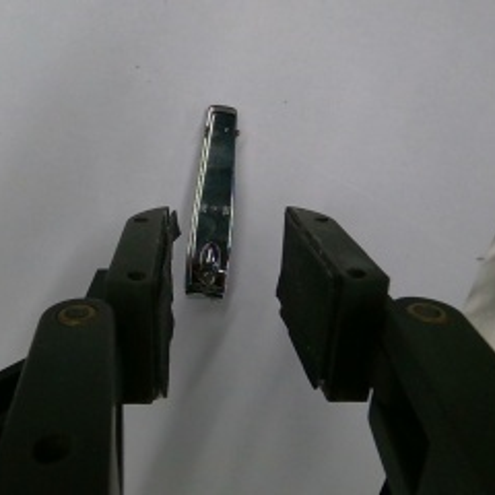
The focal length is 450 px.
Determine the length of the nail clipper. I need it in cm. Return JSON.

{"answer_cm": 6}

Tell me how wide the nail clipper is. I need it in cm. Return JSON.

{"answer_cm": 1}

How far from the camera would you say the nail clipper is, in cm? Return JSON.

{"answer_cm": 13}

